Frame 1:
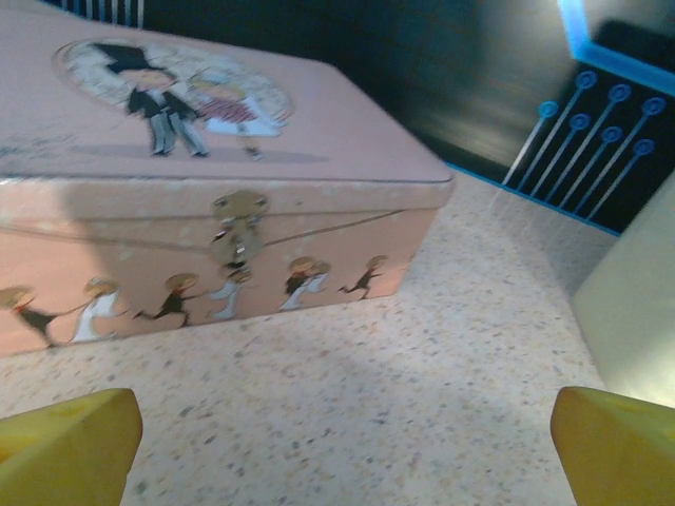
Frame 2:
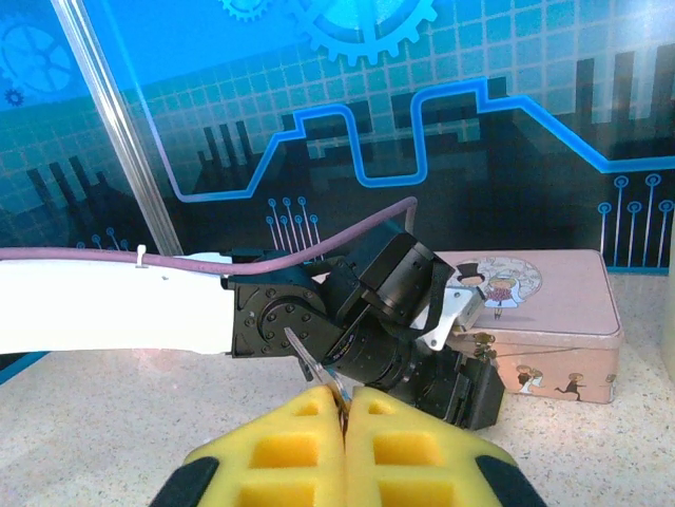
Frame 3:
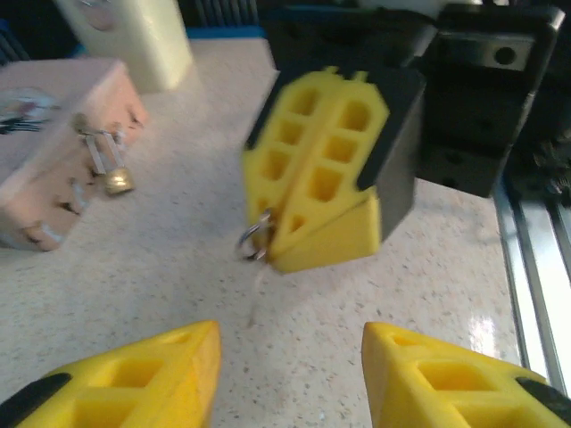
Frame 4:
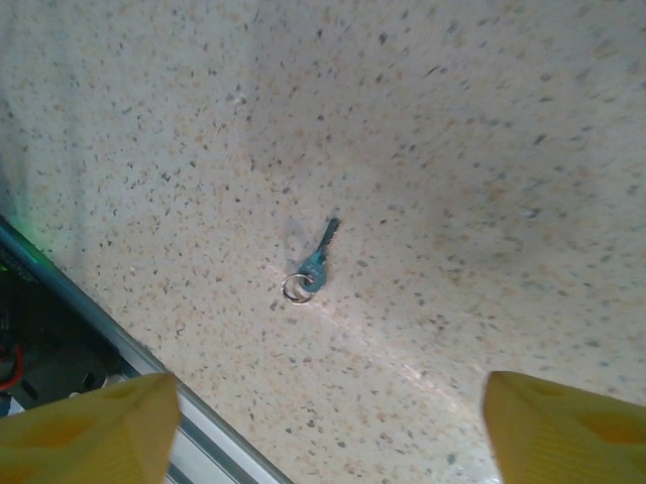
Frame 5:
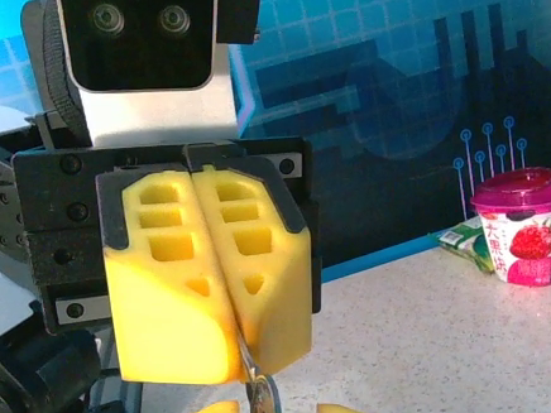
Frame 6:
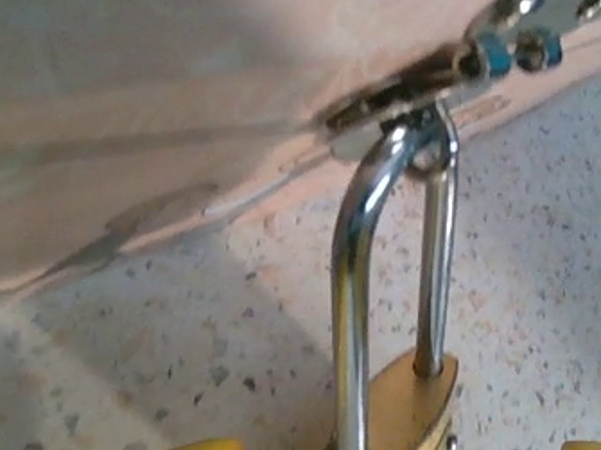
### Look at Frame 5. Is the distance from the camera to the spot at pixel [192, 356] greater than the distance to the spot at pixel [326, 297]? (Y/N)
N

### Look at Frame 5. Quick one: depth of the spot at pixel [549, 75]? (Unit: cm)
~77 centimetres

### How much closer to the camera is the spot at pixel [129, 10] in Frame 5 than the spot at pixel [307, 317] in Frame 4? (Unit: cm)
4 centimetres

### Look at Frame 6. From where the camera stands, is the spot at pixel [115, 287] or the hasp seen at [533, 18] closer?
the hasp seen at [533, 18]

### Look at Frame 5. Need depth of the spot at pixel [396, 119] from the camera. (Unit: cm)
~73 centimetres

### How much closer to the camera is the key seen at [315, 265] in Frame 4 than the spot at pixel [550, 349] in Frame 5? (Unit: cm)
25 centimetres

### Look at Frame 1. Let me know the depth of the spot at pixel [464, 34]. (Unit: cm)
~44 centimetres

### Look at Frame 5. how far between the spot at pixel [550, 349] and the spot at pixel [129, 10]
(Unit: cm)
~44 centimetres

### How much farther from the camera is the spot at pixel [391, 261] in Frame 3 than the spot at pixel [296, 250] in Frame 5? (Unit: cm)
18 centimetres

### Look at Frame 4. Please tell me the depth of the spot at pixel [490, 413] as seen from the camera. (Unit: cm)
~9 centimetres

